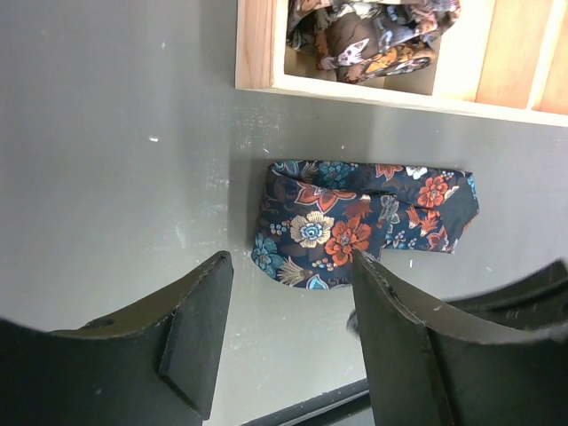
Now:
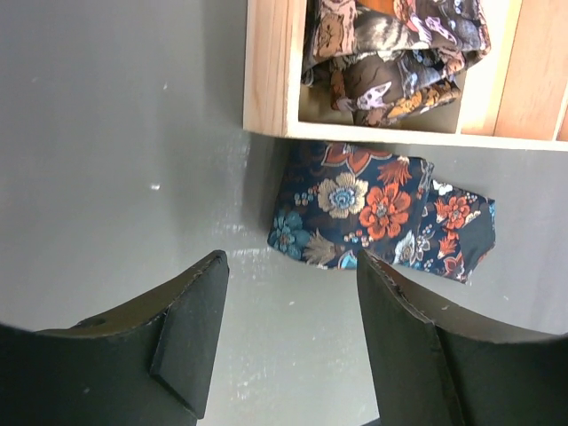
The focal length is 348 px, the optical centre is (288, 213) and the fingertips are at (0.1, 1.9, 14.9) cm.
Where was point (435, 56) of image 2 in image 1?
[408, 15]
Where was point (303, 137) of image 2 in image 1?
[288, 89]
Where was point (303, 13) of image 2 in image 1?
out of view
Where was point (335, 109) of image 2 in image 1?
[320, 69]
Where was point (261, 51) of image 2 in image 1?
[251, 11]
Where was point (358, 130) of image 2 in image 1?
[339, 85]
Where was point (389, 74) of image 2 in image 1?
[366, 30]
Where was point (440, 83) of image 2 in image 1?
[414, 42]
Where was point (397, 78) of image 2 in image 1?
[373, 35]
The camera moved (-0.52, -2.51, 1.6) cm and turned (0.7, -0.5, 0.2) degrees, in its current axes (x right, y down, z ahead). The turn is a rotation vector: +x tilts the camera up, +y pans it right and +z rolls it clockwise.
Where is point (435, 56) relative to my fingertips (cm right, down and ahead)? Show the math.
In image 1: (408, 15)
Lens distortion: small
With the camera's turn undone = (408, 15) rotated by (-0.7, 0.5, -0.2) degrees = (410, 20)
Shift in y = 20 - 56 = -36 px
Pixels from centre = 20 - 213 = -193 px
Depth = (focal length × move down - pixels from centre × move ahead) / shift = (348 × (-2.51) - (-193) × 1.6) / (-36) = (-873.48 - (-308.8)) / (-36) = -564.68 / (-36) = 15.7 cm
Right of the camera = (x - centre x) × depth / focal length = (435 - 288) × 15.7 / 348 = 6.6 cm
Down from the camera = (y - centre y) × depth / focal length = (56 - 213) × 15.7 / 348 = -7.1 cm
Offset = (right, down, depth) - fingertips = (6.6, -7.1, 15.7) - (0.1, 1.9, 14.9) = (6.5, -9.0, 0.8) cm
Between the fingers? no
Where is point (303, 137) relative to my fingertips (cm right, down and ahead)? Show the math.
In image 1: (288, 89)
Lens distortion: small
With the camera's turn undone = (288, 89) rotated by (-0.7, 0.5, -0.2) degrees = (291, 94)
Shift in y = 94 - 137 = -43 px
Pixels from centre = 94 - 213 = -119 px
Depth = (focal length × move down - pixels from centre × move ahead) / shift = (348 × (-2.51) - (-119) × 1.6) / (-43) = (-873.48 - (-190.4)) / (-43) = -683.08 / (-43) = 15.9 cm
Right of the camera = (x - centre x) × depth / focal length = (303 - 288) × 15.9 / 348 = 0.7 cm
Down from the camera = (y - centre y) × depth / focal length = (137 - 213) × 15.9 / 348 = -3.5 cm
Offset = (right, down, depth) - fingertips = (0.7, -3.5, 15.9) - (0.1, 1.9, 14.9) = (0.6, -5.4, 1.0) cm
Between the fingers? no
